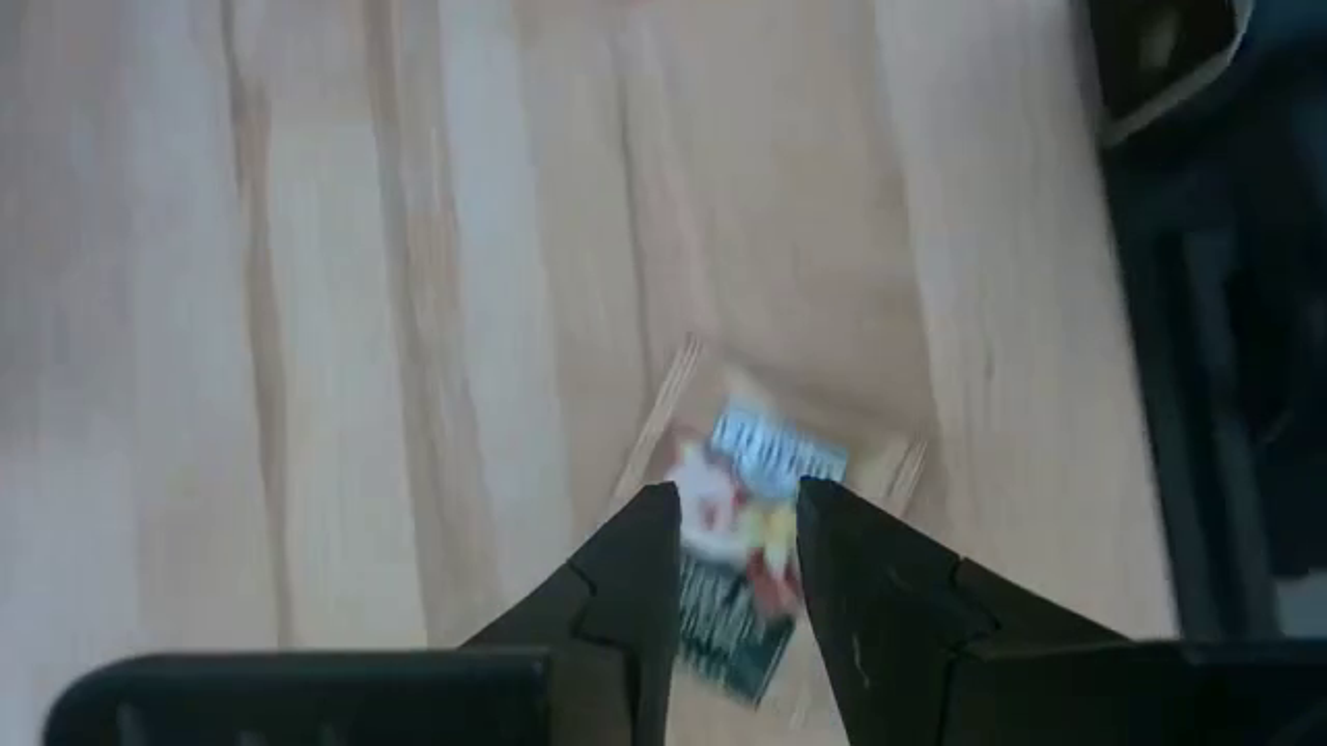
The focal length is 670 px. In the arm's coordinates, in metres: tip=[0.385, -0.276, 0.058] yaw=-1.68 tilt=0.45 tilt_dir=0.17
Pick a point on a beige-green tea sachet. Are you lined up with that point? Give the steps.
Beige-green tea sachet: pixel (778, 454)
Where the gripper would land: (742, 474)
Offset right in the image: about 0.010 m
Offset up in the image: about 0.005 m
Image right, in the arm's axes = (cos(yaw), sin(yaw)) = (cos(-1.68), sin(-1.68)) = (-0.109, -0.994)
Image up, in the arm's axes = (-sin(yaw), cos(yaw)) = (0.994, -0.109)
Move = offset right * image right + offset up * image up = 0.010 * (-0.109, -0.994) + 0.005 * (0.994, -0.109) = (0.004, -0.010) m
Goal = tip + move = (0.385, -0.276) + (0.004, -0.010) = (0.389, -0.286) m
Length of the move = sqrt(0.004^2 + (-0.010)^2) = 0.011 m
Lined up (within 0.02 m)? 0.011 < 0.02, so yes
